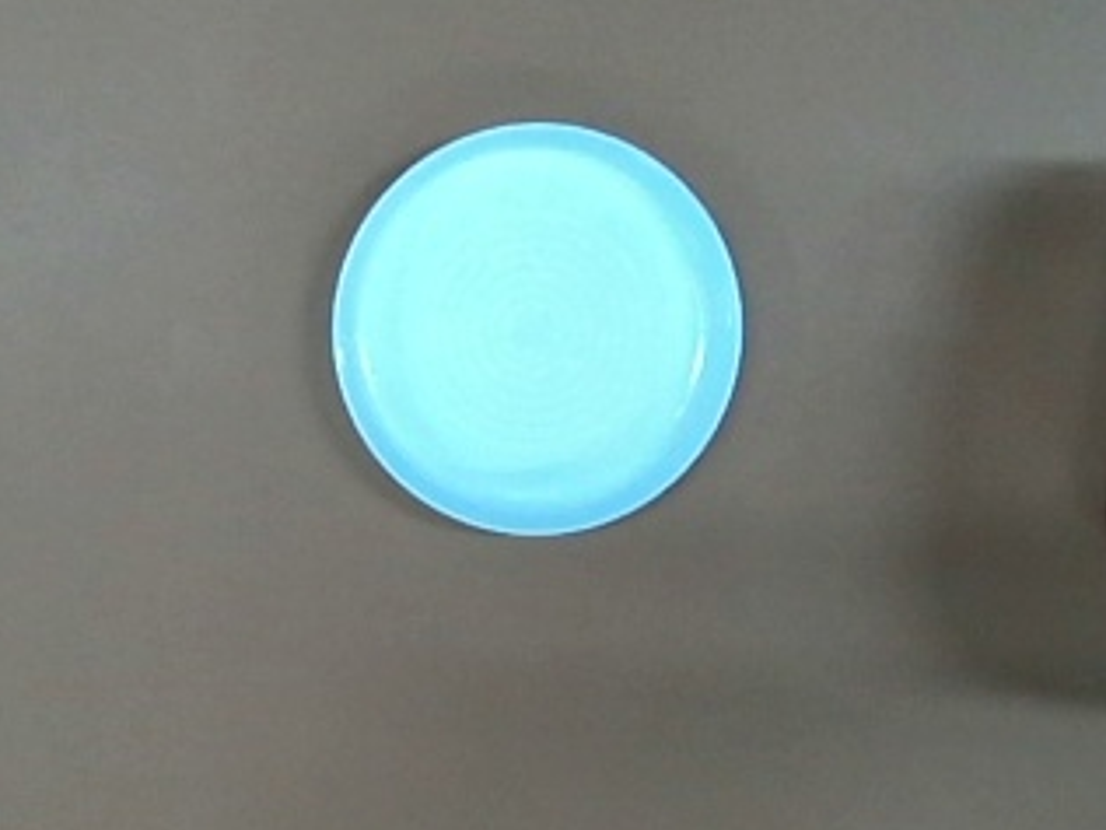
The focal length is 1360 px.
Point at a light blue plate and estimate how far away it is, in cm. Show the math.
Pixel: (540, 292)
Endpoints: (537, 124), (537, 534)
Span in the image = 534 - 124 = 410 px
True span ≈ 18.6 cm
Distance from the camera = focal length · true span / span in the image = 1360 · 18.6 / 410 = 61.7 cm
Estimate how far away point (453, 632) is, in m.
0.640
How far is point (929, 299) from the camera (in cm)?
64.0
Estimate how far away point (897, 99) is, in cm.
63.4
